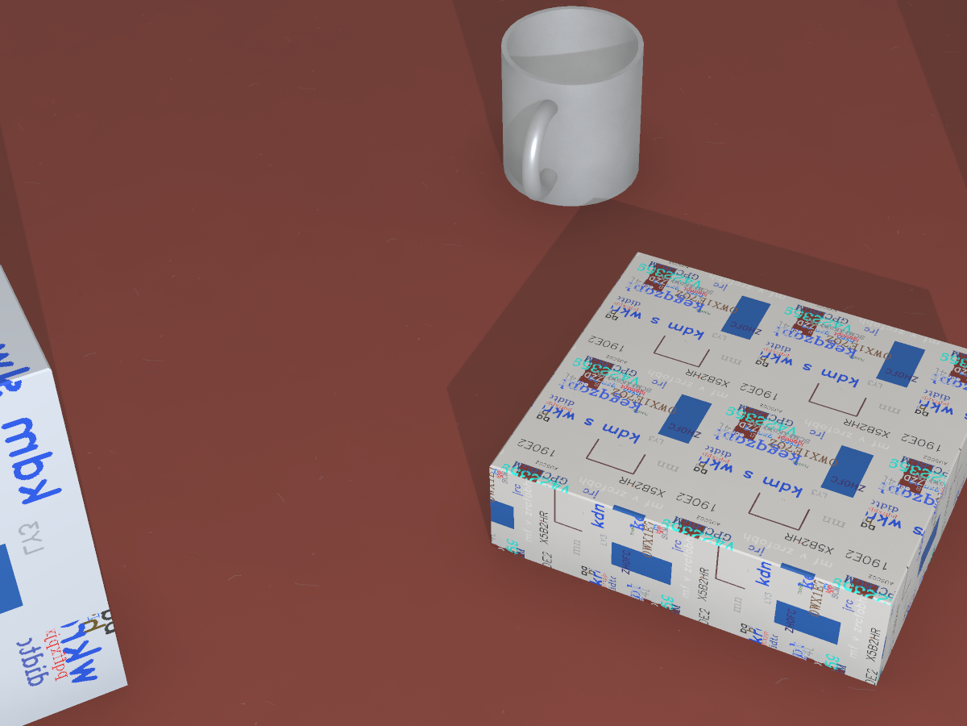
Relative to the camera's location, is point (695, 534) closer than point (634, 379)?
Yes

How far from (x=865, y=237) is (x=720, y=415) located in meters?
0.230

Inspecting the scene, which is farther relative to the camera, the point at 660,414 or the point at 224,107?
the point at 224,107

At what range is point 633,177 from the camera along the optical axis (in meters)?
1.104

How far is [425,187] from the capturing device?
1.106m

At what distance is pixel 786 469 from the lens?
85.5cm

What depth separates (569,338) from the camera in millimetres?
1006

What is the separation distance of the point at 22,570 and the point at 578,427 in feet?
0.859

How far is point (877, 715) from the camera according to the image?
822 mm

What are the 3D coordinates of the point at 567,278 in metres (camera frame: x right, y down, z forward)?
(0.046, -0.046, 1.042)

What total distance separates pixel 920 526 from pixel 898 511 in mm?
12

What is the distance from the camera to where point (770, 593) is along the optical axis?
826 mm

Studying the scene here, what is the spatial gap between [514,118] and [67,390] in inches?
11.51

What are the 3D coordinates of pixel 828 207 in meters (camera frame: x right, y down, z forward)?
(0.198, -0.089, 1.083)

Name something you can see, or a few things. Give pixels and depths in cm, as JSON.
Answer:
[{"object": "box", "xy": [742, 463], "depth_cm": 85.8}]

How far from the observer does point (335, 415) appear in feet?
3.173

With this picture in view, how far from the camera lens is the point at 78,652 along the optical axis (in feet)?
2.671

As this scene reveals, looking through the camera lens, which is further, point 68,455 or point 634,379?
point 634,379
